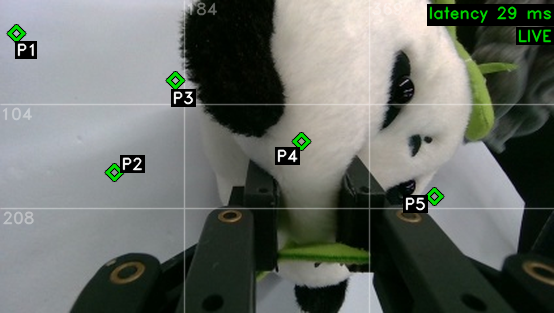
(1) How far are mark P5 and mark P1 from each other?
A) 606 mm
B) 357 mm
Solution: B
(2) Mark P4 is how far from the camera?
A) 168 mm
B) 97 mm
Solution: B
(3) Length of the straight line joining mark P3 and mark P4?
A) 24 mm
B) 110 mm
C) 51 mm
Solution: B
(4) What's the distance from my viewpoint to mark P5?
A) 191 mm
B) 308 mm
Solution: B
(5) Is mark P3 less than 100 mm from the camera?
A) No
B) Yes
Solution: A
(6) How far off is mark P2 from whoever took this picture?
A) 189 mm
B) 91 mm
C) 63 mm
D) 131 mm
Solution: D
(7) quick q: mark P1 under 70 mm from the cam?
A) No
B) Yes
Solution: A
